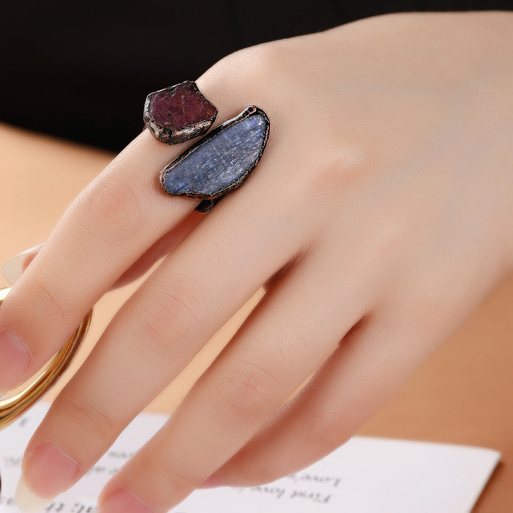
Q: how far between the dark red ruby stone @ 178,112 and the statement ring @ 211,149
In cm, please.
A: 1.0 cm
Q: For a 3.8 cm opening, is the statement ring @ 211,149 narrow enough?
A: yes
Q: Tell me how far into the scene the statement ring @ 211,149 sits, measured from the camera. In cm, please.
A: 24.5 cm
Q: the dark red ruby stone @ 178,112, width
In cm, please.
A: 1.5 cm
